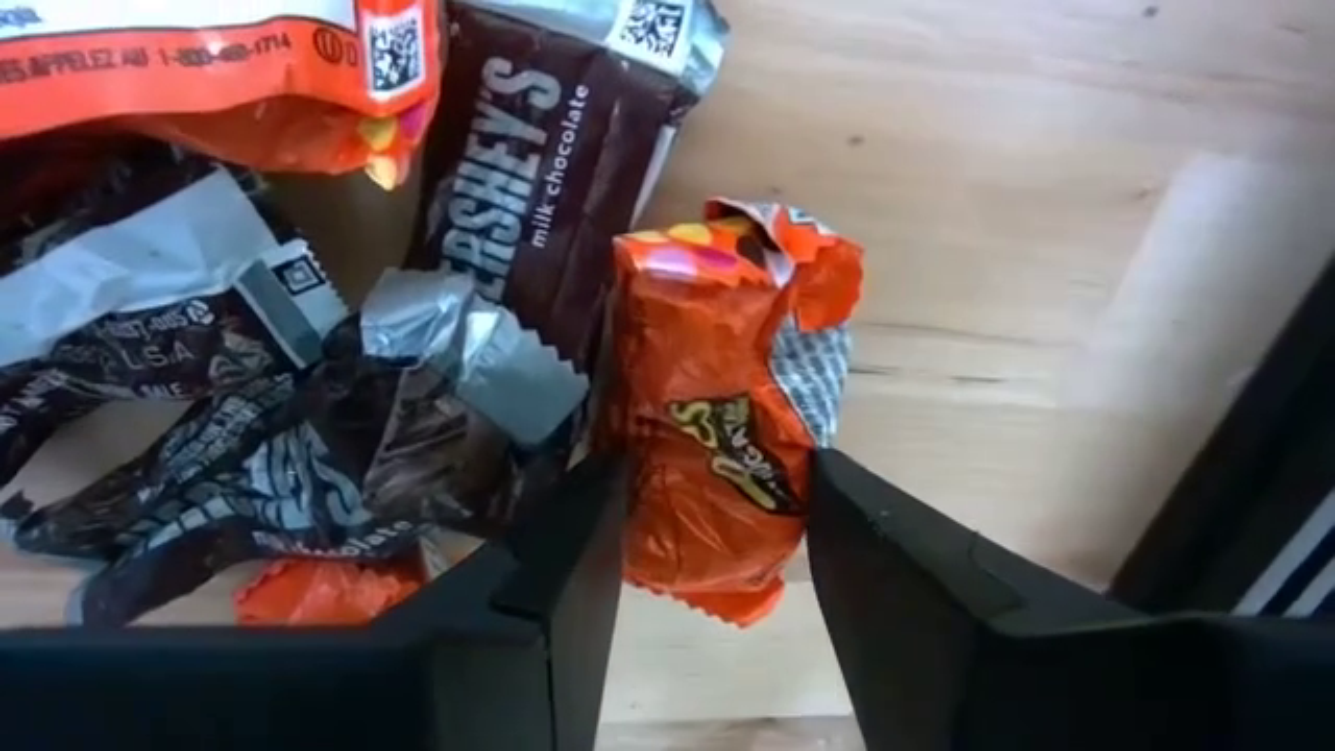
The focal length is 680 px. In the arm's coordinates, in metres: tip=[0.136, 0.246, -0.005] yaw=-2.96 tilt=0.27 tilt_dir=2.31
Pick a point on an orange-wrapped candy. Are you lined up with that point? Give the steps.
Orange-wrapped candy: at (720, 451)
Going straight down, the gripper lands at: (732, 487)
Error right in the picture ≈ -0.005 m
Error up in the picture ≈ 0.014 m
Picture right, in the arm's axes = (cos(yaw), sin(yaw)) = (cos(-2.96), sin(-2.96)) = (-0.984, -0.181)
Picture up, in the arm's axes = (-sin(yaw), cos(yaw)) = (0.181, -0.984)
Move = error right × picture right + error up × picture up = -0.005 × (-0.984, -0.181) + 0.014 × (0.181, -0.984) = (0.007, -0.013) m
Target = tip + move = (0.136, 0.246) + (0.007, -0.013) = (0.143, 0.233) m
Length of the move = √(0.007² + (-0.013)²) = 0.015 m
Lined up (within 0.02 m)? 0.015 < 0.02, so yes
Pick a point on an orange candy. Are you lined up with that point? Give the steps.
Orange candy: at (647, 520)
Going straight down, the gripper lands at: (732, 487)
Error right in the picture ≈ -0.015 m
Error up in the picture ≈ 0.003 m
Picture right, in the arm's axes = (cos(yaw), sin(yaw)) = (cos(-2.96), sin(-2.96)) = (-0.984, -0.181)
Picture up, in the arm's axes = (-sin(yaw), cos(yaw)) = (0.181, -0.984)
Move = error right × picture right + error up × picture up = -0.015 × (-0.984, -0.181) + 0.003 × (0.181, -0.984) = (0.015, 0.000) m
Target = tip + move = (0.136, 0.246) + (0.015, 0.000) = (0.151, 0.246) m
Length of the move = √(0.015² + 0.000²) = 0.015 m
Lined up (within 0.02 m)? 0.015 < 0.02, so yes
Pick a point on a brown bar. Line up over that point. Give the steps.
Brown bar: at (545, 144)
Going straight down, the gripper lands at: (732, 487)
Error right in the picture ≈ -0.025 m
Error up in the picture ≈ 0.054 m
Picture right, in the arm's axes = (cos(yaw), sin(yaw)) = (cos(-2.96), sin(-2.96)) = (-0.984, -0.181)
Picture up, in the arm's axes = (-sin(yaw), cos(yaw)) = (0.181, -0.984)
Move = error right × picture right + error up × picture up = -0.025 × (-0.984, -0.181) + 0.054 × (0.181, -0.984) = (0.034, -0.049) m
Target = tip + move = (0.136, 0.246) + (0.034, -0.049) = (0.170, 0.197) m
Length of the move = √(0.034² + (-0.049)²) = 0.060 m
Lined up before moving (within 0.02 m)? 0.060 ≥ 0.02, so no
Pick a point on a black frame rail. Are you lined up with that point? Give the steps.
Black frame rail: at (1252, 520)
Going straight down, the gripper lands at: (732, 487)
Error right in the picture ≈ 0.103 m
Error up in the picture ≈ -0.019 m
Picture right, in the arm's axes = (cos(yaw), sin(yaw)) = (cos(-2.96), sin(-2.96)) = (-0.984, -0.181)
Picture up, in the arm's axes = (-sin(yaw), cos(yaw)) = (0.181, -0.984)
Move = error right × picture right + error up × picture up = 0.103 × (-0.984, -0.181) + (-0.019) × (0.181, -0.984) = (-0.105, 0.000) m
Target = tip + move = (0.136, 0.246) + (-0.105, 0.000) = (0.031, 0.246) m
Length of the move = √((-0.105)² + 0.000²) = 0.105 m
Lined up (within 0.02 m)? 0.105 ≥ 0.02, so no
